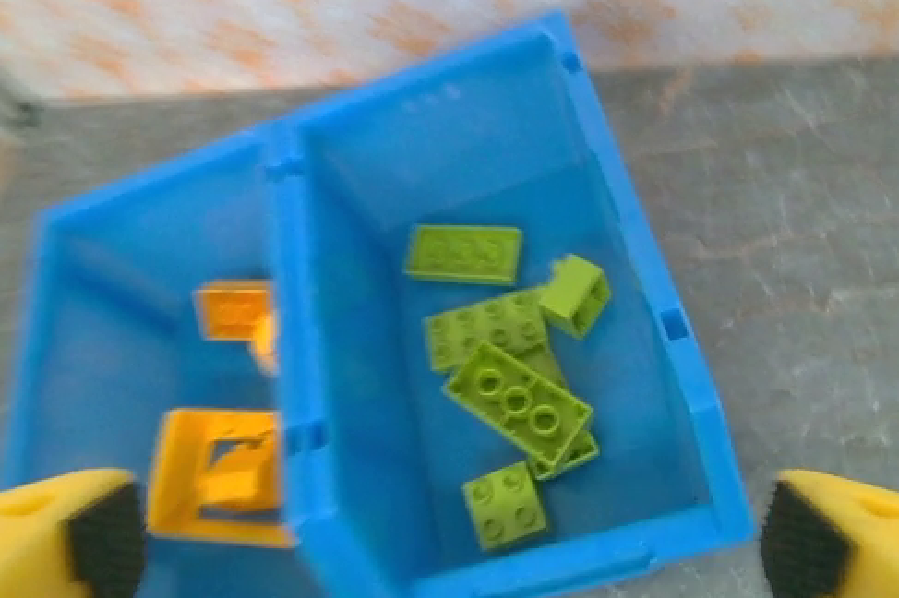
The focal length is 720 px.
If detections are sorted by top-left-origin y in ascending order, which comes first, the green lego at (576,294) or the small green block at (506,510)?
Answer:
The green lego
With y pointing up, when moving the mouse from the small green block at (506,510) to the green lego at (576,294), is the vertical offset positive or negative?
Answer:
Positive
